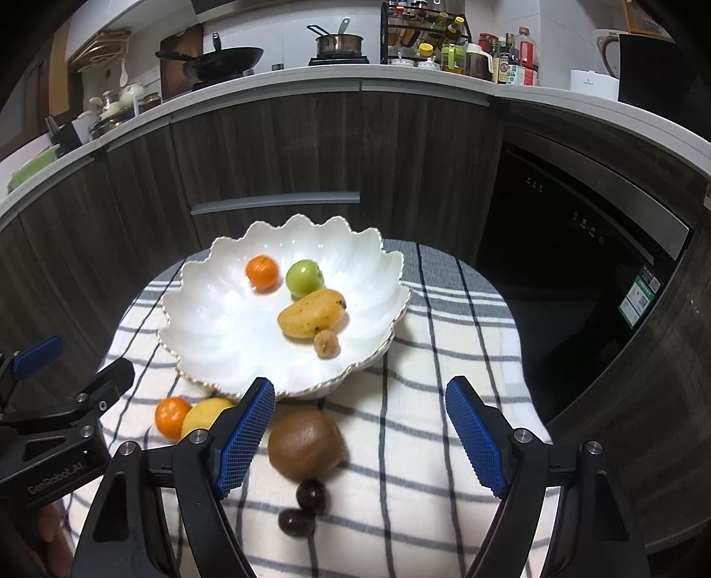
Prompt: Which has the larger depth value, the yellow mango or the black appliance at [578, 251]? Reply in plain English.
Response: The black appliance, by depth.

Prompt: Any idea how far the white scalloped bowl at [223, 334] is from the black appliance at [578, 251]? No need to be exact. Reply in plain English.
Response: About 0.58 m apart.

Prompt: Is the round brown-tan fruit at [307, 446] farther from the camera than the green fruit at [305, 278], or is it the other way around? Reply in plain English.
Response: The green fruit, it's more distant.

